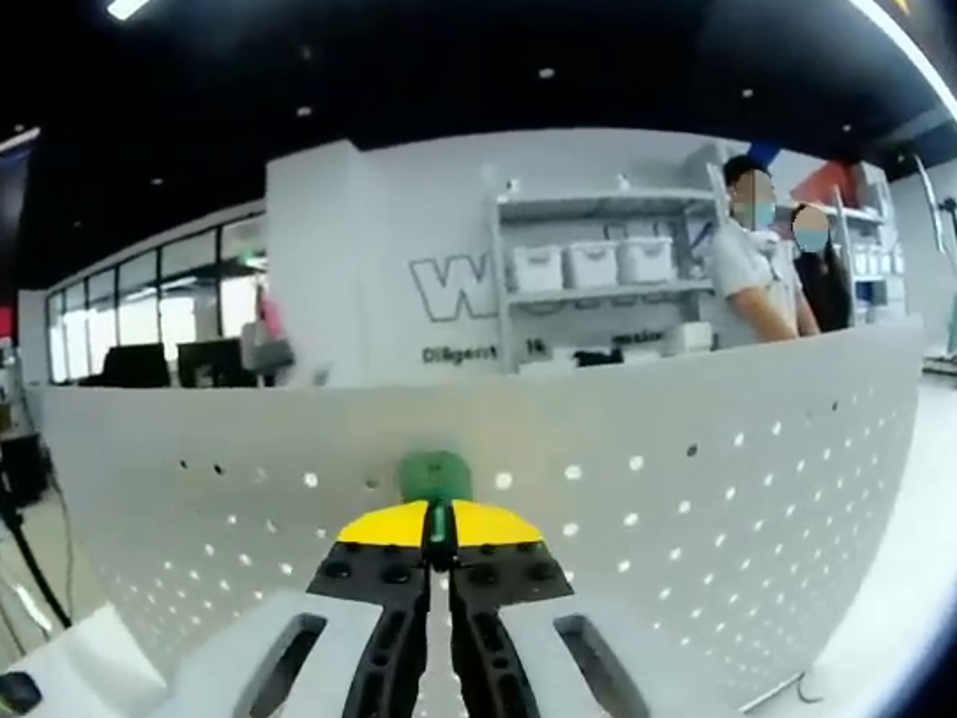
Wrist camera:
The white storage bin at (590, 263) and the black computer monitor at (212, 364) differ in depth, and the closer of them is the white storage bin.
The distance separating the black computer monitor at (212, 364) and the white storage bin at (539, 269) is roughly 290.0 cm.
